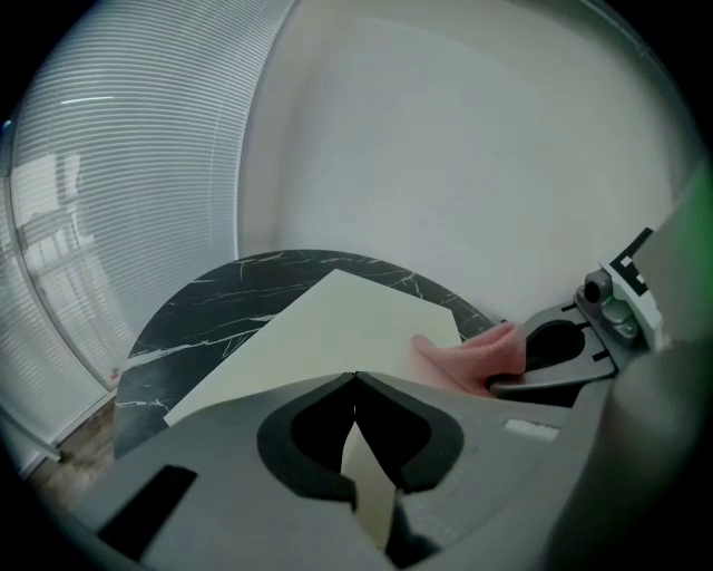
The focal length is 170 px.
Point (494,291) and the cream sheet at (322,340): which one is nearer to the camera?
cream sheet at (322,340)
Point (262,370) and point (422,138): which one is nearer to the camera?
point (262,370)
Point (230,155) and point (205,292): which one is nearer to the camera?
point (205,292)
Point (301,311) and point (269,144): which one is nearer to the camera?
point (301,311)
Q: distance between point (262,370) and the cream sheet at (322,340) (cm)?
6.7
